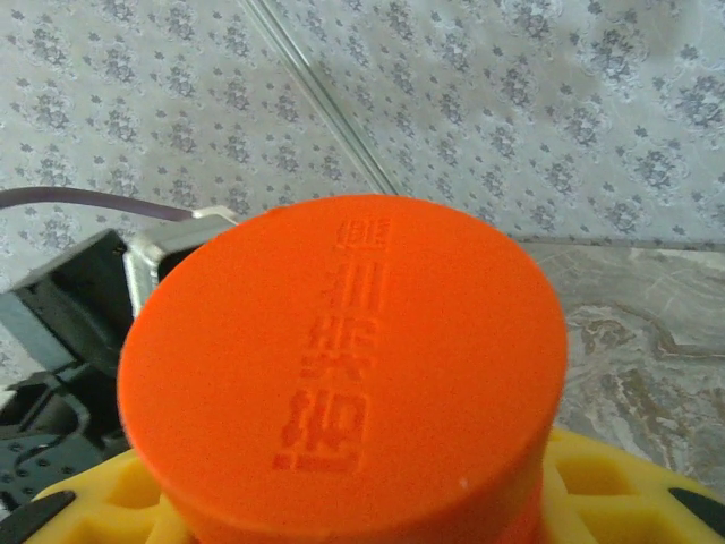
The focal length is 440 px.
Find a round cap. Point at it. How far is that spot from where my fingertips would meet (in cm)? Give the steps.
Where the fingertips would meet: at (369, 440), depth ≈ 9.3 cm
Round cap: at (341, 376), depth ≈ 5.0 cm
Ahead = object depth - fingertip depth = 5.0 - 9.3 = -4.3 cm
Right of the fingertips ≈ -0.4 cm
Down from the fingertips ≈ -2.4 cm
Straight-line distance = √(ahead² + right² + down²) = √((-4.3)² + (-0.4)² + (-2.4)²) = 4.9 cm
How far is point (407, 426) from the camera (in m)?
0.046
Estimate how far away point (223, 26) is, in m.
0.713
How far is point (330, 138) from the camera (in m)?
0.822
